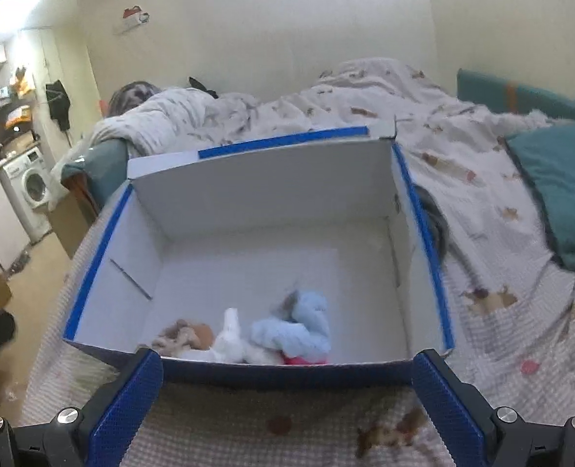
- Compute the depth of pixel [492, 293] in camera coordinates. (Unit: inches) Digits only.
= 11.7
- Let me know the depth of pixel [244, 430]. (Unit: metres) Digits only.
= 0.230
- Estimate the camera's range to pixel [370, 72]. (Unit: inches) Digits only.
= 46.9
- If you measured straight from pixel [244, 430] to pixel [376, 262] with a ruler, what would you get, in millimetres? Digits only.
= 234
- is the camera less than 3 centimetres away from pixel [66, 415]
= No.
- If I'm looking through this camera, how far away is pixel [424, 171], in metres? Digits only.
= 0.589
